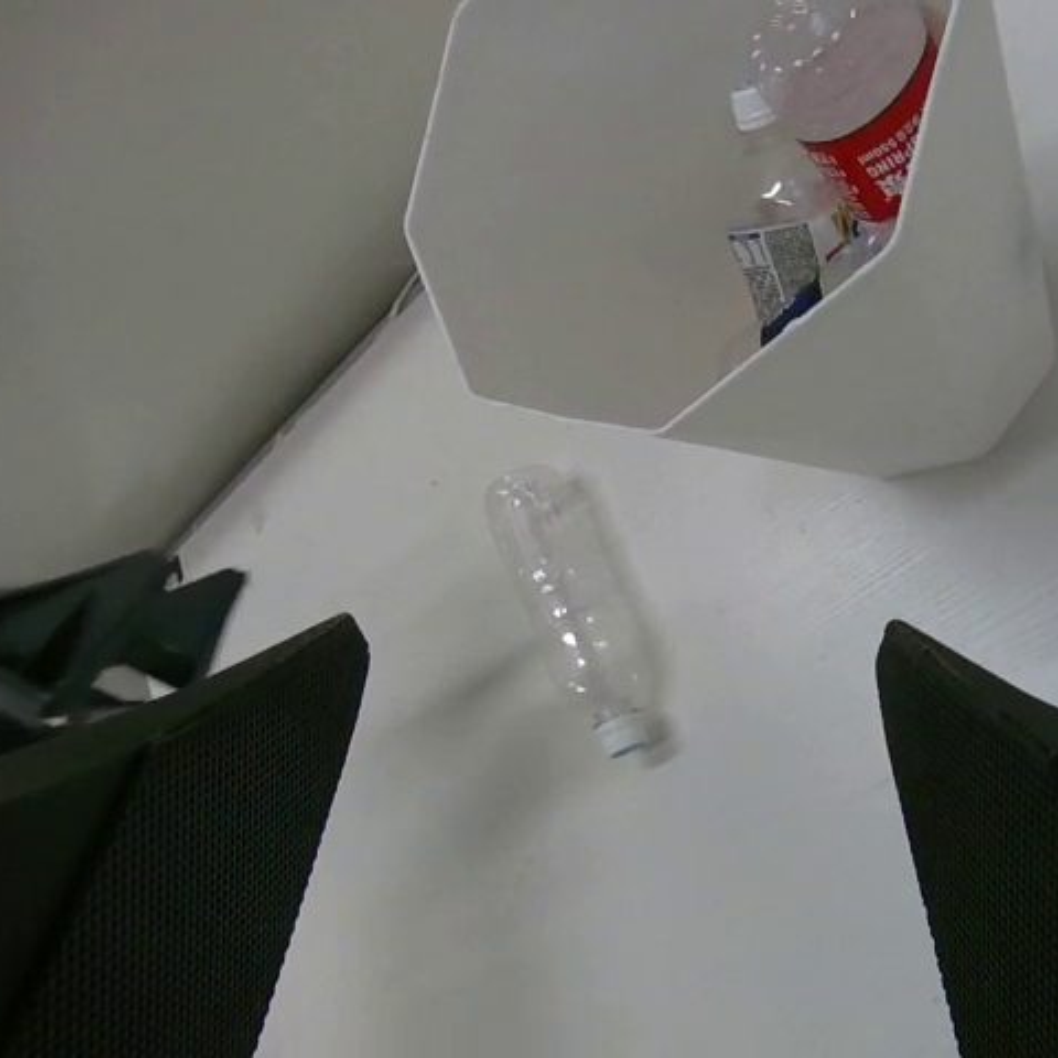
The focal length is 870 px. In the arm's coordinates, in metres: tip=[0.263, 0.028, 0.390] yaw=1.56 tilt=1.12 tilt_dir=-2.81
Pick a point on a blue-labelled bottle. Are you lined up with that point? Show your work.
Blue-labelled bottle: pixel (776, 261)
Going straight down, the gripper lands at: (1055, 647)
Error right in the image: about -0.085 m
Error up in the image: about 0.179 m
Image right, in the arm's axes = (cos(yaw), sin(yaw)) = (cos(1.56), sin(1.56)) = (0.011, 1.000)
Image up, in the arm's axes = (-sin(yaw), cos(yaw)) = (-1.000, 0.011)
Move = error right * image right + error up * image up = -0.085 * (0.011, 1.000) + 0.179 * (-1.000, 0.011) = (-0.180, -0.083) m
Target = tip + move = (0.263, 0.028) + (-0.180, -0.083) = (0.083, -0.055) m
Length of the move = sqrt((-0.180)^2 + (-0.083)^2) = 0.198 m
Lined up (within 0.02 m)? 0.198 >= 0.02, so no
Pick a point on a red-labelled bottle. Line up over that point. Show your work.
Red-labelled bottle: pixel (865, 100)
Going straight down, the gripper lands at: (1055, 647)
Error right in the image: about -0.018 m
Error up in the image: about 0.205 m
Image right, in the arm's axes = (cos(yaw), sin(yaw)) = (cos(1.56), sin(1.56)) = (0.011, 1.000)
Image up, in the arm's axes = (-sin(yaw), cos(yaw)) = (-1.000, 0.011)
Move = error right * image right + error up * image up = -0.018 * (0.011, 1.000) + 0.205 * (-1.000, 0.011) = (-0.205, -0.016) m
Target = tip + move = (0.263, 0.028) + (-0.205, -0.016) = (0.058, 0.012) m
Length of the move = sqrt((-0.205)^2 + (-0.016)^2) = 0.206 m
Lined up to begin with (within 0.02 m)? 0.206 >= 0.02, so no
